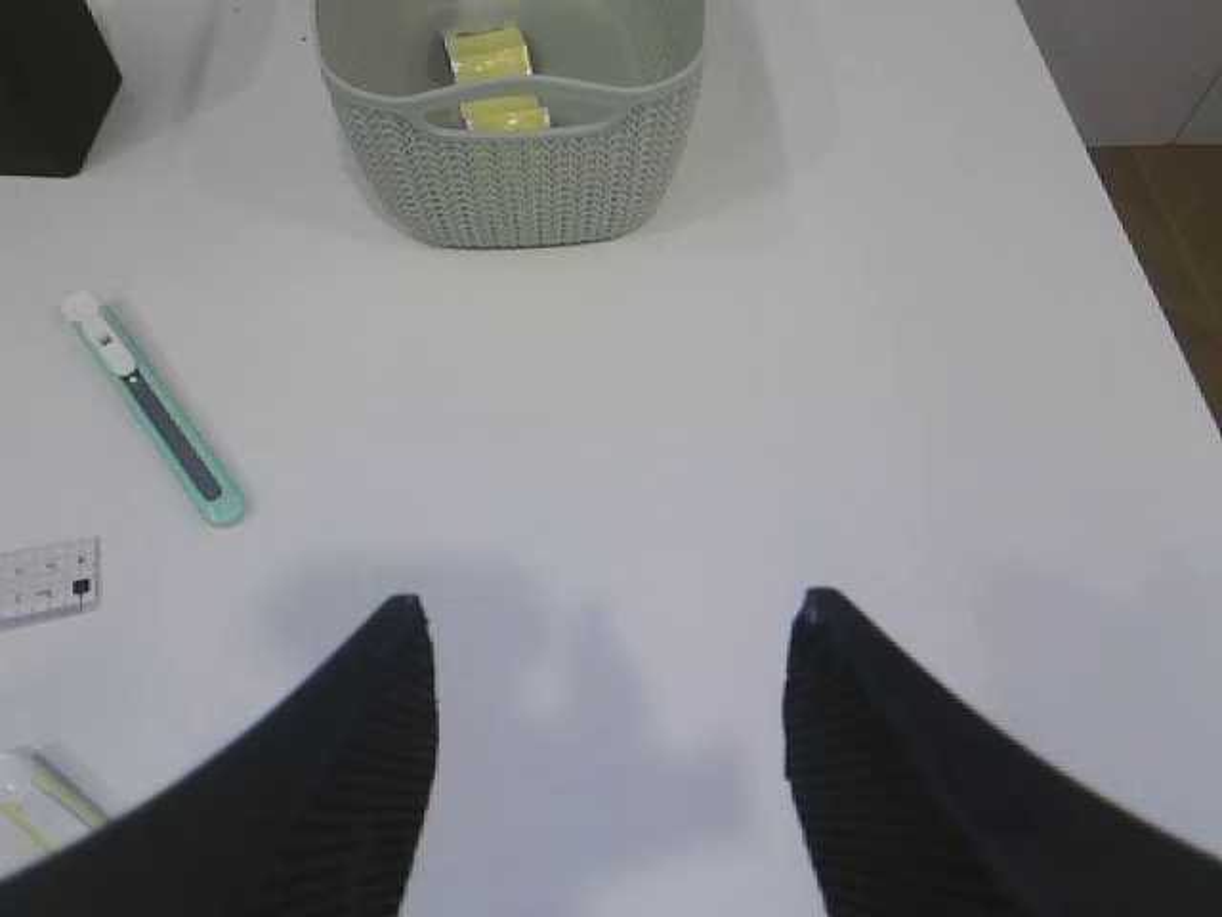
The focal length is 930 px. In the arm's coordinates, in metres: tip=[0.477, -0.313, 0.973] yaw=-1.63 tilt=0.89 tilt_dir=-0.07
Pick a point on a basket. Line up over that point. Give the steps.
Basket: pixel (516, 146)
Where the gripper would land: (589, 785)
Gap right in the picture ≈ -0.027 m
Gap up in the picture ≈ 0.220 m
Picture right, in the arm's axes = (cos(yaw), sin(yaw)) = (cos(-1.63), sin(-1.63)) = (-0.059, -0.998)
Picture up, in the arm's axes = (-sin(yaw), cos(yaw)) = (0.998, -0.059)
Move = gap right × picture right + gap up × picture up = -0.027 × (-0.059, -0.998) + 0.220 × (0.998, -0.059) = (0.221, 0.014) m
Goal = tip + move = (0.477, -0.313) + (0.221, 0.014) = (0.698, -0.299) m
Distance to move = √(0.221² + 0.014²) = 0.221 m
Already lined up (within 0.02 m)? 0.221 ≥ 0.02, so no
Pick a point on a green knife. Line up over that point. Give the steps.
Green knife: pixel (155, 405)
Where the gripper would land: (589, 785)
Gap right in the picture ≈ -0.166 m
Gap up in the picture ≈ 0.140 m
Picture right, in the arm's axes = (cos(yaw), sin(yaw)) = (cos(-1.63), sin(-1.63)) = (-0.059, -0.998)
Picture up, in the arm's axes = (-sin(yaw), cos(yaw)) = (0.998, -0.059)
Move = gap right × picture right + gap up × picture up = -0.166 × (-0.059, -0.998) + 0.140 × (0.998, -0.059) = (0.150, 0.157) m
Goal = tip + move = (0.477, -0.313) + (0.150, 0.157) = (0.627, -0.156) m
Distance to move = √(0.150² + 0.157²) = 0.217 m
Already lined up (within 0.02 m)? 0.217 ≥ 0.02, so no
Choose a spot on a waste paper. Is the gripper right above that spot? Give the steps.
Waste paper: pixel (489, 56)
Where the gripper would land: (589, 785)
Gap right in the picture ≈ -0.047 m
Gap up in the picture ≈ 0.339 m
Picture right, in the arm's axes = (cos(yaw), sin(yaw)) = (cos(-1.63), sin(-1.63)) = (-0.059, -0.998)
Picture up, in the arm's axes = (-sin(yaw), cos(yaw)) = (0.998, -0.059)
Move = gap right × picture right + gap up × picture up = -0.047 × (-0.059, -0.998) + 0.339 × (0.998, -0.059) = (0.341, 0.027) m
Goal = tip + move = (0.477, -0.313) + (0.341, 0.027) = (0.818, -0.286) m
Distance to move = √(0.341² + 0.027²) = 0.342 m
Lined up (within 0.02 m)? 0.342 ≥ 0.02, so no
